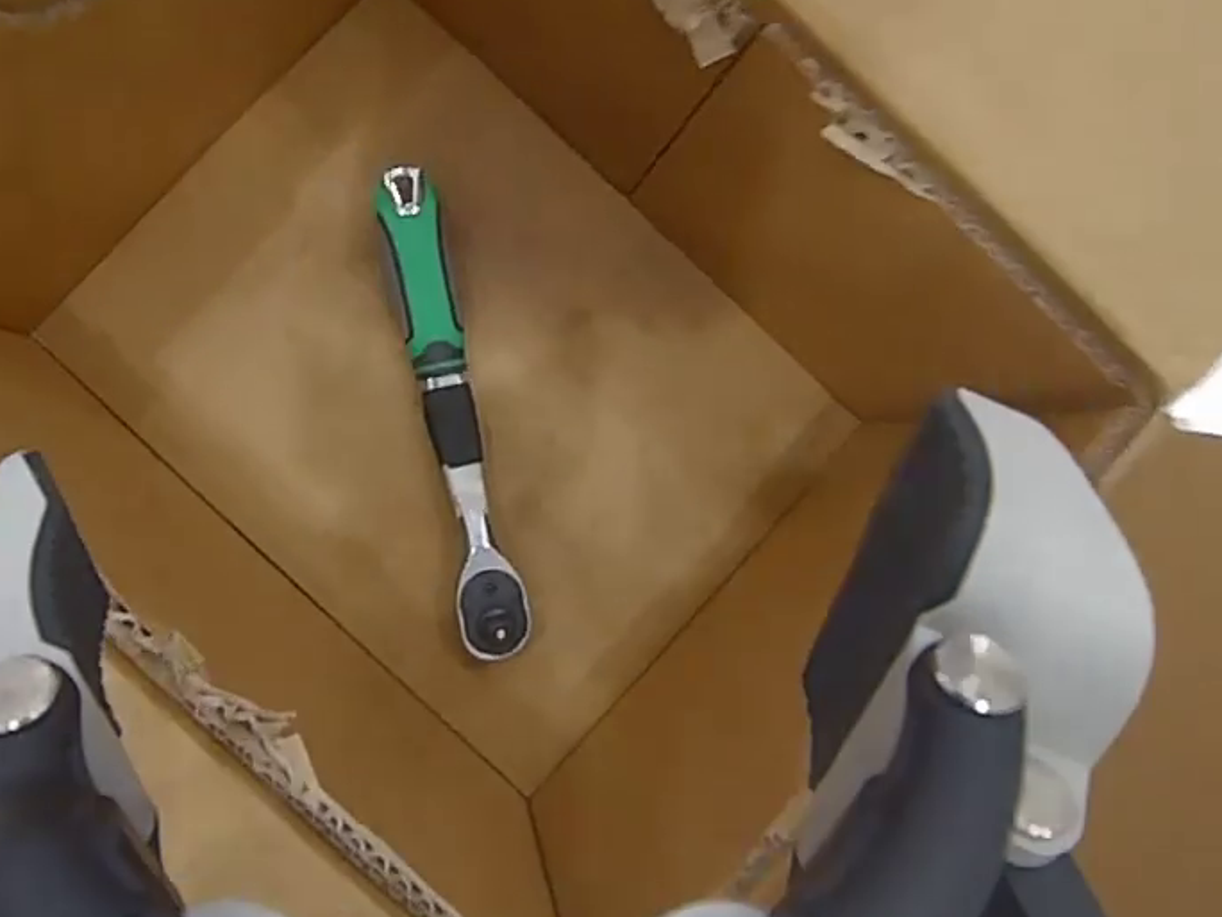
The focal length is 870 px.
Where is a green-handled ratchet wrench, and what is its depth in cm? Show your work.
Pixel: (490, 599)
Edge pixels: (399, 167), (503, 658)
Size in pixels = sqrt((503 - 399)^2 + (658 - 167)^2) = 502 px
Actual size ≈ 20.3 cm
Distance from the camera = focal length * actual size / size in pixels = 870 * 20.3 / 502 = 35.2 cm
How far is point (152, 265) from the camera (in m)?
0.369
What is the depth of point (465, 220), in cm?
38.6
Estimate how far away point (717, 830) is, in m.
0.248
